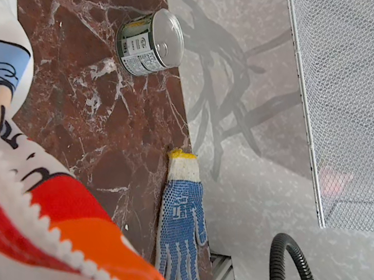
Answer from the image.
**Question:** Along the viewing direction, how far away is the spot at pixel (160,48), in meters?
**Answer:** ~0.434 m

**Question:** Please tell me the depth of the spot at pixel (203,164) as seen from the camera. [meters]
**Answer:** ~0.701 m

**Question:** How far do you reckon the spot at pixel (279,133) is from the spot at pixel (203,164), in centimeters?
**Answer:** ~15.8 cm

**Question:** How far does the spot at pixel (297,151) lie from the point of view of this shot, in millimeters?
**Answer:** ~614 mm

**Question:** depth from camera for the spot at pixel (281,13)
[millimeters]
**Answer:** ~571 mm

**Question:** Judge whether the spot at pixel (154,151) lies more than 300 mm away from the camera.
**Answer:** yes

